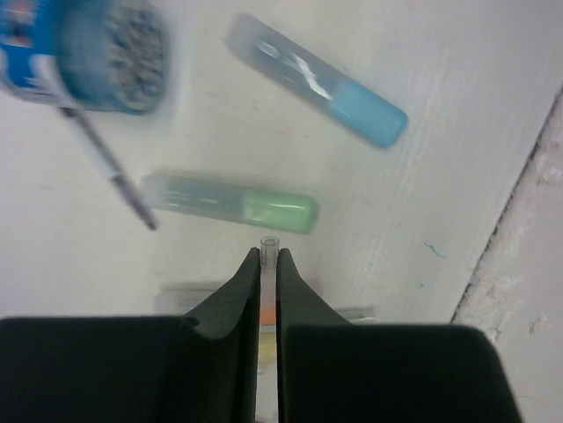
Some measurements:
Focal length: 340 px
Can you estimate how long the blue marker located at <318, 80> is?
A. 9.8 in B. 6.9 in C. 4.8 in
Answer:
C. 4.8 in
Can you estimate how long the green marker located at <230, 201> is?
A. 9.2 in B. 4.7 in C. 18.0 in
Answer:
B. 4.7 in
Measure the width of the green marker located at <230, 201> from the image.
A. 0.9 in B. 1.8 in C. 6.3 in D. 3.3 in
Answer:
A. 0.9 in
Quick check: width of the blue marker located at <318, 80>?
Answer:
0.9 in
The round blue tub located at <88, 51> and the green marker located at <230, 201>: which one is nearer to the camera?
A. the round blue tub B. the green marker
Answer:
A. the round blue tub
the depth at the thin pen located at <110, 174>?
A. 4.1 in B. 13.9 in C. 6.1 in D. 9.2 in
Answer:
D. 9.2 in
what depth is the blue marker located at <318, 80> at
A. 4.0 in B. 2.1 in C. 1.1 in D. 7.7 in
Answer:
D. 7.7 in
